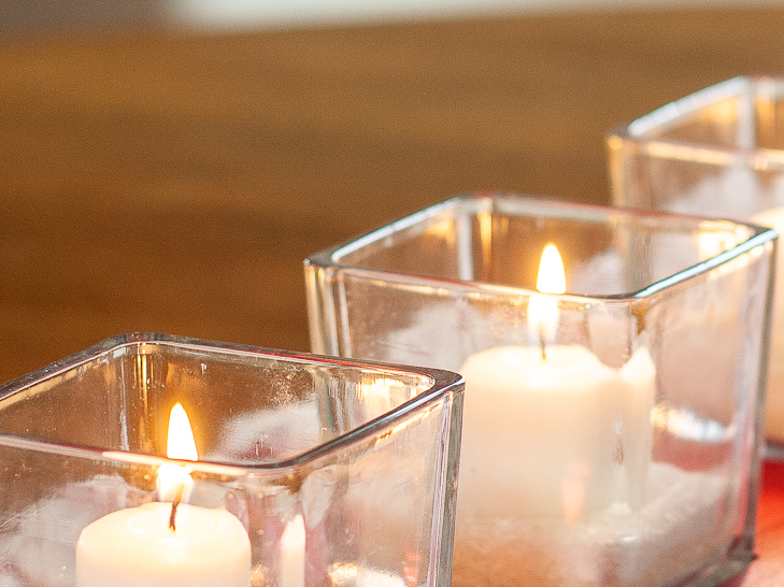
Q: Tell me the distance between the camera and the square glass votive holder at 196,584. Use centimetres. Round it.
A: 59 centimetres
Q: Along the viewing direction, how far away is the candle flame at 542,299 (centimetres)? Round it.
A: 68 centimetres
